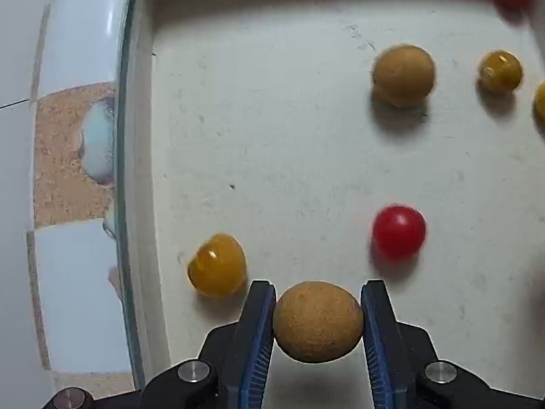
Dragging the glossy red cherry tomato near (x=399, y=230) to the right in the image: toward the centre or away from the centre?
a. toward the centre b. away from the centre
b. away from the centre
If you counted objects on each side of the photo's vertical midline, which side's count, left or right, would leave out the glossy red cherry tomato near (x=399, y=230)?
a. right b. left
b. left
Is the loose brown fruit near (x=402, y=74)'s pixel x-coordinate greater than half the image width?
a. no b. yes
b. yes
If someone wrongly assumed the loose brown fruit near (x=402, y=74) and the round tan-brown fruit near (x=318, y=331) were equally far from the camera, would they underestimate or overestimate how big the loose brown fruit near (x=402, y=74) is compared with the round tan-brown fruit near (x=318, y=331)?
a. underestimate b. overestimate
a. underestimate
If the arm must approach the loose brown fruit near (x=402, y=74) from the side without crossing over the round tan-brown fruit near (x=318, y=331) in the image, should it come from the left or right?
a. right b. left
a. right
